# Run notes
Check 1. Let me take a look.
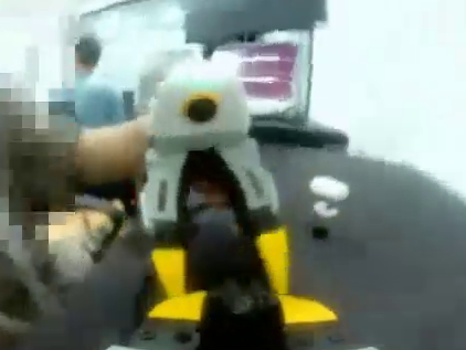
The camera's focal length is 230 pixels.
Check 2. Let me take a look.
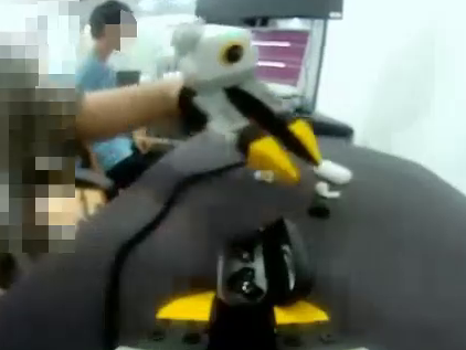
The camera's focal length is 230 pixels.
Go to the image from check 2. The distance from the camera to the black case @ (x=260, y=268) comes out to four inches.
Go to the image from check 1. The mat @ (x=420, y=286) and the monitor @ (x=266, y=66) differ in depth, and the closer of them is the mat.
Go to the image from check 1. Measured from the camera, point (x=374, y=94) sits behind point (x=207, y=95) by thirty-two inches.
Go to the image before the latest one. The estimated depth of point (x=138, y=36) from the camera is one hundred inches.
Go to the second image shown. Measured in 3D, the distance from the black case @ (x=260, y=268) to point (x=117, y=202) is seven inches.
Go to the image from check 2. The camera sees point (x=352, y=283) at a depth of five inches.
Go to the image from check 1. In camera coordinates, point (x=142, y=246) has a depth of eight inches.
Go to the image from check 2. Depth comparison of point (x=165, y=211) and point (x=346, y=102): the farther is point (x=346, y=102).
